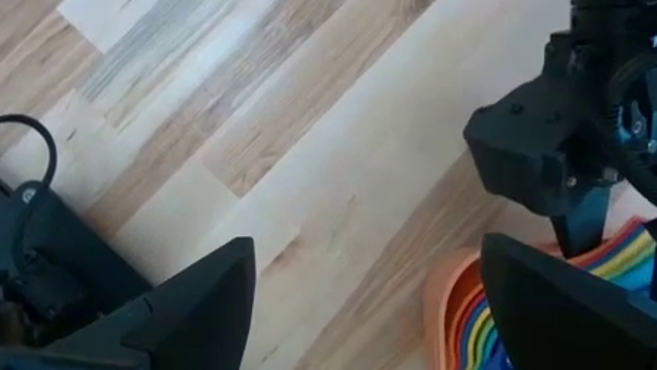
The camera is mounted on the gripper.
Please tell me the depth of point (129,256) as seen from the camera. I need it in centimeters. Tell me briefly. 31.1 centimeters, roughly.
Point (79,191) — depth? I need it in centimeters. Answer in a sentence. It's 30.6 centimeters away.
From the camera, how far is point (415,351)? I need it in centimeters. Tell me briefly. 33.3 centimeters or so.
Can you tell how far point (258,188) is from the camera? I need it in centimeters. Answer in a sentence. That's 31.8 centimeters.
